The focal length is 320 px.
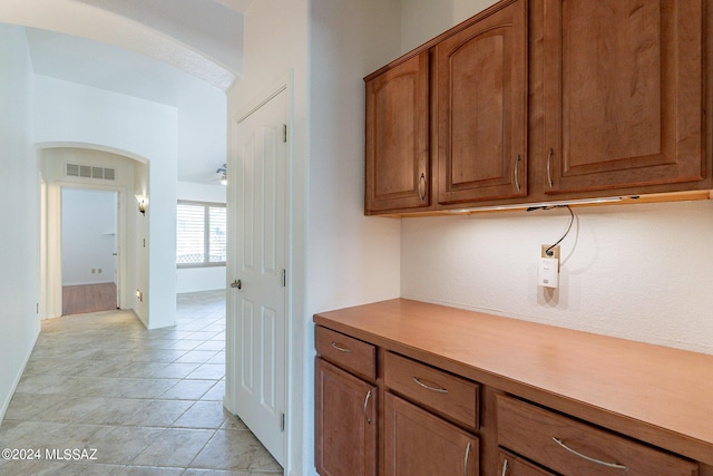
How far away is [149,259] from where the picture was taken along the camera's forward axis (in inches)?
170

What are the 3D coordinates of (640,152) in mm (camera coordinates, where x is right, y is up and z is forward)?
(805, 243, 909)

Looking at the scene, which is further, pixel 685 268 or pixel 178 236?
pixel 178 236

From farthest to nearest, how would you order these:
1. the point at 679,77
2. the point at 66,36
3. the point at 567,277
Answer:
the point at 66,36 > the point at 567,277 > the point at 679,77

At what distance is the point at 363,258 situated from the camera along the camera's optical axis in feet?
6.00

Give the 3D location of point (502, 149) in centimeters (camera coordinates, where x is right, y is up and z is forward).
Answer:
(55, 33, 121)

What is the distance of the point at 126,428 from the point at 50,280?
4.16 metres

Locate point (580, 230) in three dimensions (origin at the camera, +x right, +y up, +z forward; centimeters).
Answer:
(91, 3, 130)

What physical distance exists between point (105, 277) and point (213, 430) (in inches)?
358

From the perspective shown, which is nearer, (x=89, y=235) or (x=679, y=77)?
(x=679, y=77)

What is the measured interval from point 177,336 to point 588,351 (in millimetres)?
4404

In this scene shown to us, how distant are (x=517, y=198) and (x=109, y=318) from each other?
590cm

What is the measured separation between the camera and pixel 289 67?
169 cm

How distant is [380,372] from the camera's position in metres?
1.28

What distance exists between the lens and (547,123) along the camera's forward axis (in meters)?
1.09

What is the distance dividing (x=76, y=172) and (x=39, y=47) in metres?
2.24

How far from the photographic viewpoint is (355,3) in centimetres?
178

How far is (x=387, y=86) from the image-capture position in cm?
167

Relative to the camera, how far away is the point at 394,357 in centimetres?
121

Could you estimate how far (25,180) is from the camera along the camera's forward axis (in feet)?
10.2

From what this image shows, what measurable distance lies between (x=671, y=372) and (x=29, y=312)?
5087mm

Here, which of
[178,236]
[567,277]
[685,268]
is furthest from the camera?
[178,236]

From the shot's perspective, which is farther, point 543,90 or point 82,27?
point 82,27
